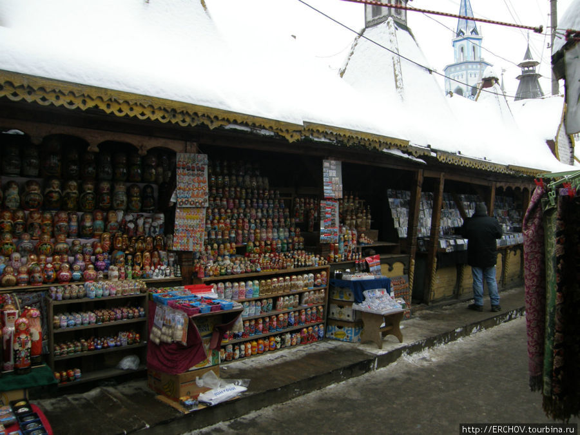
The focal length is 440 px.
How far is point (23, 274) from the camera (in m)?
4.230
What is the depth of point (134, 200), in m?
5.375
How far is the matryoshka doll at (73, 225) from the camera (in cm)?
489.5
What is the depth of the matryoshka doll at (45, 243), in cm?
463.3
